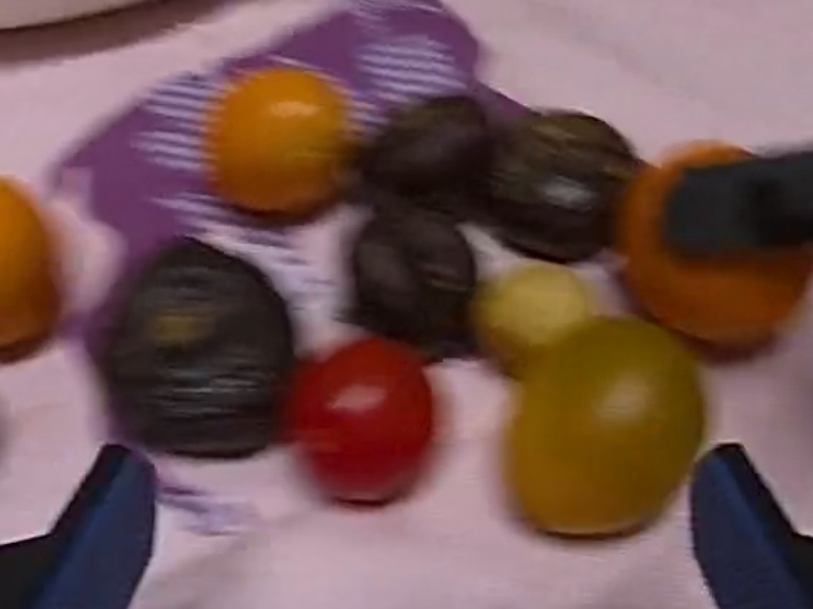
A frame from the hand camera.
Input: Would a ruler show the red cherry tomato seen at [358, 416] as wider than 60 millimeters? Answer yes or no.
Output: No.
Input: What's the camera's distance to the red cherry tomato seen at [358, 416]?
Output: Its depth is about 152 millimeters.
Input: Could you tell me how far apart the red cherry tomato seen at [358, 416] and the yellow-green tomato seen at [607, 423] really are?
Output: Around 43 millimeters, point to point.
